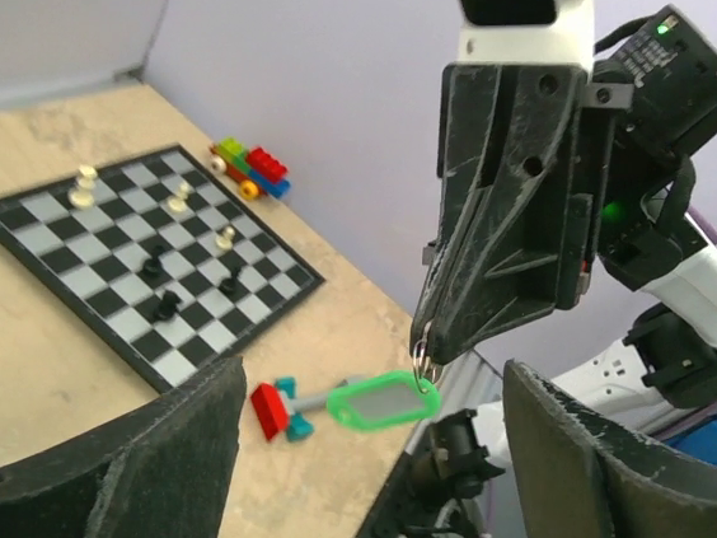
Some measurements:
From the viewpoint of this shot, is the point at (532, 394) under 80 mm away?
No.

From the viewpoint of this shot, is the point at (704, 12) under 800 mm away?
Yes.

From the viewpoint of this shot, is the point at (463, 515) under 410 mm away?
No.

